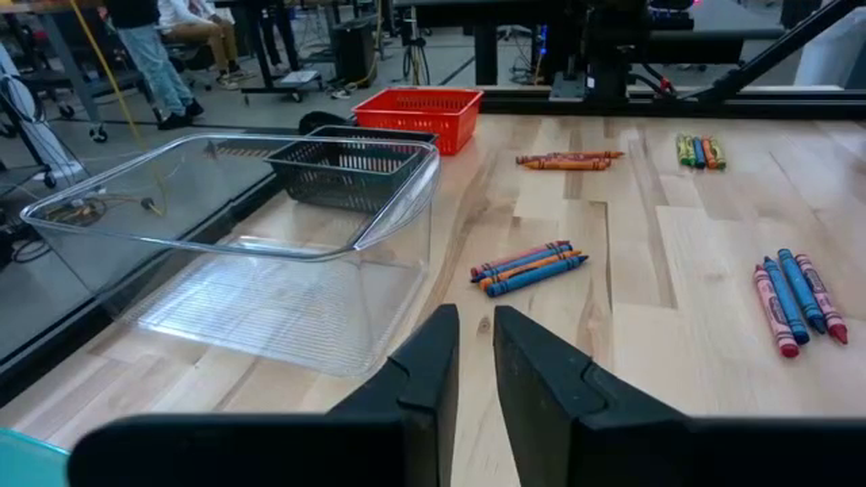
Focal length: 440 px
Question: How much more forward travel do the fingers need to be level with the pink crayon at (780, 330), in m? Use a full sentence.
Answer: Measured along the approach axis, the fingertips are short of the pink crayon at (780, 330) by 0.141 m.

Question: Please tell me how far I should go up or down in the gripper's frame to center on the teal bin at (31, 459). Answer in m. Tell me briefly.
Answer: You'd move 0.098 m down.

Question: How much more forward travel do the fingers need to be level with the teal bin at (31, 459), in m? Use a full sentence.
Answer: Measured along the approach axis, the fingertips are short of the teal bin at (31, 459) by 0.052 m.

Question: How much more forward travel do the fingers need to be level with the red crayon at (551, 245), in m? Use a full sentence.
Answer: Measured along the approach axis, the fingertips are short of the red crayon at (551, 245) by 0.250 m.

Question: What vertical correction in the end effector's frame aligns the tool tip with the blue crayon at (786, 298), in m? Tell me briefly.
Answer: It's 0.077 m down in the gripper's frame.

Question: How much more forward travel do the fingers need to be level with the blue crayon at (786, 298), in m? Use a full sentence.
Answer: Measured along the approach axis, the fingertips are short of the blue crayon at (786, 298) by 0.168 m.

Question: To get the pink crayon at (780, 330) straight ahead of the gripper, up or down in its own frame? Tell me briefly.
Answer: It's down in the gripper's frame.

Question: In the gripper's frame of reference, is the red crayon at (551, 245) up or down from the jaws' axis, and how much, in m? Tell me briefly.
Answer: Go 0.068 m down.

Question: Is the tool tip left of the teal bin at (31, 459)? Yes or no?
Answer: no

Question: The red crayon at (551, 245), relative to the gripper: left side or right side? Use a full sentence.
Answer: With respect to the fingers, the red crayon at (551, 245) is located on the right.

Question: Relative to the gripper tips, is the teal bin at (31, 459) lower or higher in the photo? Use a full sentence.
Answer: In the photo, the teal bin at (31, 459) appears lower than the gripper tips.

